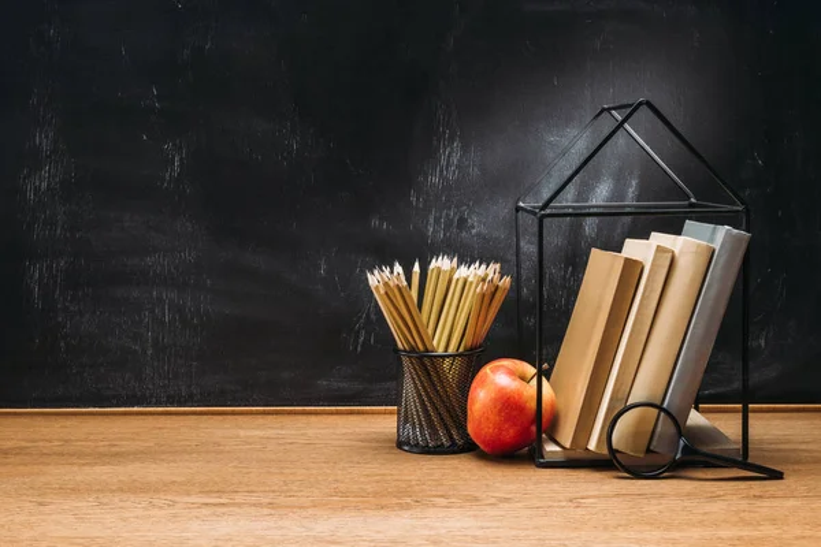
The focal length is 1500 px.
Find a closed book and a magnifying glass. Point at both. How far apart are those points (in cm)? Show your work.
Closed book: pixel (702, 324), depth: about 137.3 cm
Magnifying glass: pixel (676, 454), depth: about 137.8 cm
Offset across the image: about 12.2 cm
Depth offset = 137.8 - 137.3 = 0.5 cm
Total distance = sqrt(offset across the image^2 + depth offset^2) = sqrt(12.2^2 + 0.5^2) = 12.2 cm
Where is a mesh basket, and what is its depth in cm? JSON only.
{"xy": [435, 401], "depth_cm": 145.7}
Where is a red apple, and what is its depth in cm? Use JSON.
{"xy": [506, 406], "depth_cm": 140.9}
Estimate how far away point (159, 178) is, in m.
1.637
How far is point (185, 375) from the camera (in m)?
1.653
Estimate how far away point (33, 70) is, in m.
1.638
